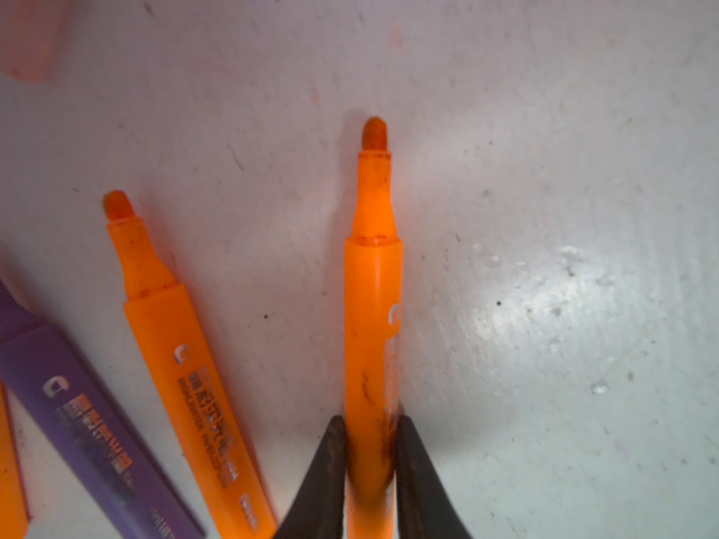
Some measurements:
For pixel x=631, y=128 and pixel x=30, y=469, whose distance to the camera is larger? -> Pixel x=30, y=469.
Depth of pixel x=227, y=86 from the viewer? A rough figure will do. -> About 7 cm.
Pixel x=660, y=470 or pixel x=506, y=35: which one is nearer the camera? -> Pixel x=506, y=35.
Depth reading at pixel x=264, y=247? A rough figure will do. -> About 9 cm.
